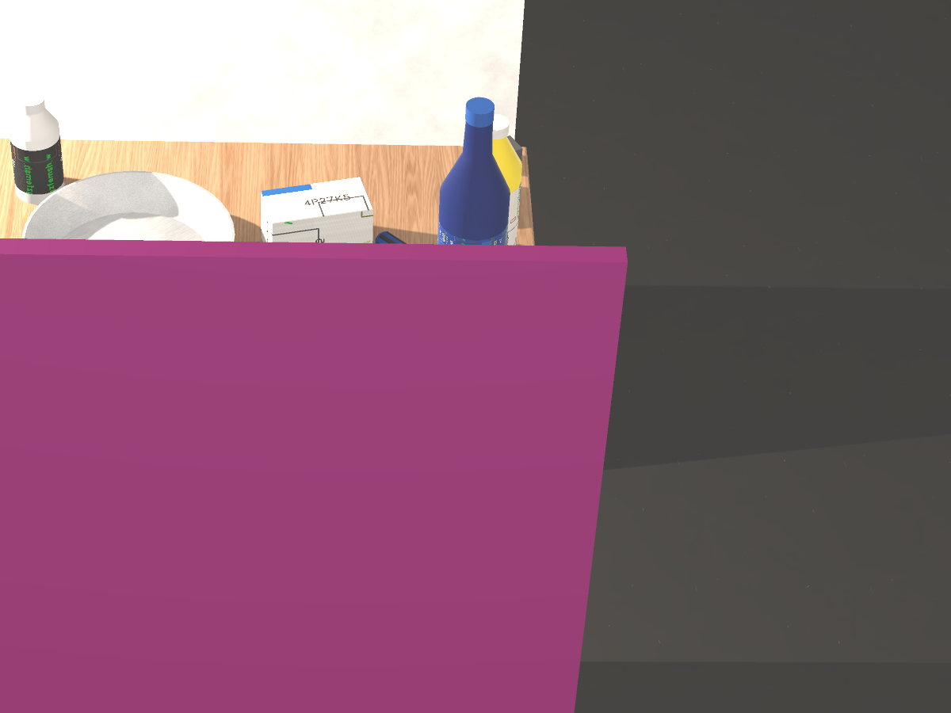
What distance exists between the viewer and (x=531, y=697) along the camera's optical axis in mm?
2288

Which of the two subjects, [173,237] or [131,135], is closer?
[173,237]

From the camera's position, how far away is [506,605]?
2193 millimetres

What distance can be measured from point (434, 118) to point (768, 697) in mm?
974

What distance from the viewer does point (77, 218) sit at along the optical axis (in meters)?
2.70

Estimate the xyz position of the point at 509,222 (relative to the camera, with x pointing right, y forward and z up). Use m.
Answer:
(0.038, 2.632, 0.153)

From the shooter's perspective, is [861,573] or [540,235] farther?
[540,235]

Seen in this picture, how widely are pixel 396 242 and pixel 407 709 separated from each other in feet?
2.02

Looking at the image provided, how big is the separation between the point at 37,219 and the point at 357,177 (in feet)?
1.22

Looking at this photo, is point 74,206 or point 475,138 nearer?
point 475,138

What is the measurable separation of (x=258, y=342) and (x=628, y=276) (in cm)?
214.8

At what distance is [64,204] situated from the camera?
268.8 centimetres

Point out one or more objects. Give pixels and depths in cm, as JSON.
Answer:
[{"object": "bottle", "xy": [36, 150], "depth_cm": 268.0}]

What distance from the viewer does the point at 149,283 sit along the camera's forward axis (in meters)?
1.91

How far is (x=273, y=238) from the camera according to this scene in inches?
103.68

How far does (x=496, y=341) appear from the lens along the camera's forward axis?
196.4 cm

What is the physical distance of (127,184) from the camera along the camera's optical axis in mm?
2718

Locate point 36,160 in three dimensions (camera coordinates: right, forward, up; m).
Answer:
(-0.510, 2.690, 0.228)
